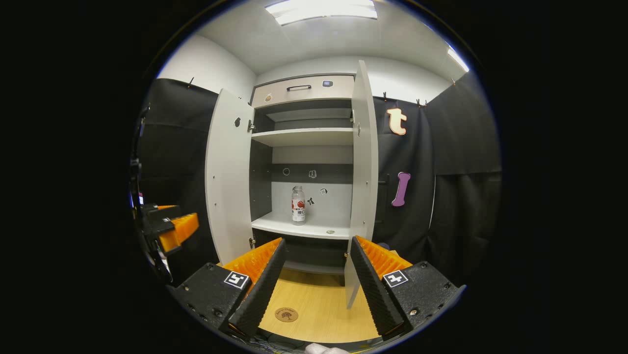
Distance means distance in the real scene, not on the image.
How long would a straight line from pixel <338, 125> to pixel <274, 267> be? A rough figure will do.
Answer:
Around 88 centimetres
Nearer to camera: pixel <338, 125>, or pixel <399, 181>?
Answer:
Pixel <338, 125>
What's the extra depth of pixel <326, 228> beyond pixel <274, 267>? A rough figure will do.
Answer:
Around 58 centimetres
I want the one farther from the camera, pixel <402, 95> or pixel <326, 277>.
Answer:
Pixel <402, 95>
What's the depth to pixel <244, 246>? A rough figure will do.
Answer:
Around 64 centimetres
